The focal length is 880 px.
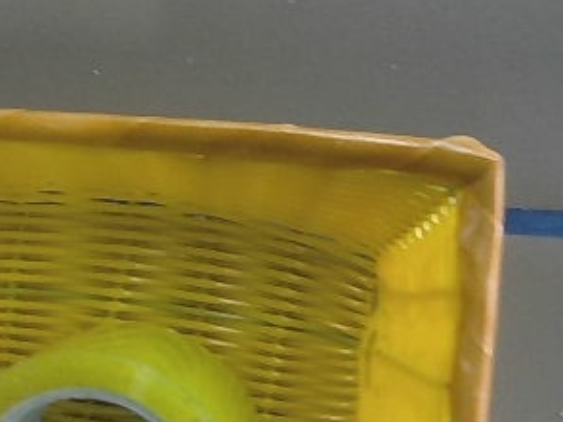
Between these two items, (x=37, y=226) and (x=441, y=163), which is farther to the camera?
(x=37, y=226)

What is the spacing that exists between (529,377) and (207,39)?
0.18 m

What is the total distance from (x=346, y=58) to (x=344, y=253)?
0.07 meters

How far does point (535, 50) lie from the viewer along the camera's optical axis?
32.9 centimetres

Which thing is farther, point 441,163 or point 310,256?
point 310,256

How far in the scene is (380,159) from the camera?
27.4cm

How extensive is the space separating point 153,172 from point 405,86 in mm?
103

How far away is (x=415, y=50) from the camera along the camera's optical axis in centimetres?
33.5

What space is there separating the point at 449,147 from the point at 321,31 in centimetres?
9.5

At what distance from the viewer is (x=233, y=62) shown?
346mm

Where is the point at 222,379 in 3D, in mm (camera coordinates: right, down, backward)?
(-21, 60, -322)

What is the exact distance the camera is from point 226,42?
346mm

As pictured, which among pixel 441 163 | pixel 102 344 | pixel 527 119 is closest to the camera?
pixel 441 163

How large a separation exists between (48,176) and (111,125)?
2.06 inches

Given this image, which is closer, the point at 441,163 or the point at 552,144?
the point at 441,163

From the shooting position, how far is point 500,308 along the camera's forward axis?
1.086 feet

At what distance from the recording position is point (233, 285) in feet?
1.11

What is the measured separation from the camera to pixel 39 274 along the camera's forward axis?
1.141 feet

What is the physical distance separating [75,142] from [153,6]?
8.9 centimetres

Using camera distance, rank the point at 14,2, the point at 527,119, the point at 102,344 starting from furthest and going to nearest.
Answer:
the point at 14,2 > the point at 527,119 > the point at 102,344

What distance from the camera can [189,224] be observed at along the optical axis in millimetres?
339

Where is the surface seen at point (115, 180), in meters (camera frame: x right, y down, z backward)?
(-0.059, -0.011, -0.317)

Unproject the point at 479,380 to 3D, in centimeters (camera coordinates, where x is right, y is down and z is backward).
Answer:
(6.0, 5.1, -26.9)
